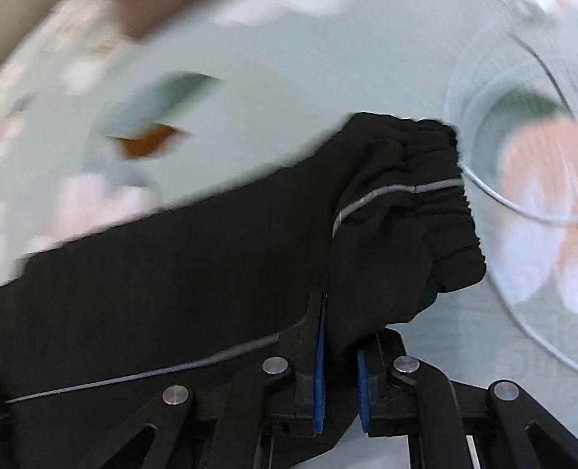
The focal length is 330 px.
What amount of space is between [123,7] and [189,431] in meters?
0.488

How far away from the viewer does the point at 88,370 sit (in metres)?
0.206

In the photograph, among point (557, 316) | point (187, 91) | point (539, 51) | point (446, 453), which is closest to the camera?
point (446, 453)

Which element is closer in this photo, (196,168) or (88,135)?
(196,168)

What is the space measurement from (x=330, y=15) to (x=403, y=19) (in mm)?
79

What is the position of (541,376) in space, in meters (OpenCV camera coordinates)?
(0.142, 0.088, 0.131)

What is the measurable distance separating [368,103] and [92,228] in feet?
0.936

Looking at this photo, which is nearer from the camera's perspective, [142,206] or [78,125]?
[142,206]

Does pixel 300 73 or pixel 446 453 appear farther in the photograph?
pixel 300 73

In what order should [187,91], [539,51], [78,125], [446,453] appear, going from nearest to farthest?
1. [446,453]
2. [539,51]
3. [187,91]
4. [78,125]

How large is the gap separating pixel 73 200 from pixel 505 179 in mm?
425

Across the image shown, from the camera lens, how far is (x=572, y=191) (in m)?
0.154

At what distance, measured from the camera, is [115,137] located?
0.326 m

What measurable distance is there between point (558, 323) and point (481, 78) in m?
0.194

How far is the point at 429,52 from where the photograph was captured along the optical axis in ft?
0.736

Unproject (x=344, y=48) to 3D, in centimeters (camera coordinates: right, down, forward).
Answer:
(4.5, -17.0, 25.5)

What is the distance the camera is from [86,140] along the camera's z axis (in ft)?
1.162

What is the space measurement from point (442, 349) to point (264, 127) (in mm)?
205

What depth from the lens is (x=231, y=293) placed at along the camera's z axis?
0.615 feet

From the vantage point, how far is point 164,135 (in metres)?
0.289

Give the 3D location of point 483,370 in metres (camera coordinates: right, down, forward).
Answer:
(0.106, 0.079, 0.145)

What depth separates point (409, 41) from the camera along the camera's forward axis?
23.5 centimetres

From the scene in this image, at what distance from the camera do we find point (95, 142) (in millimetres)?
343
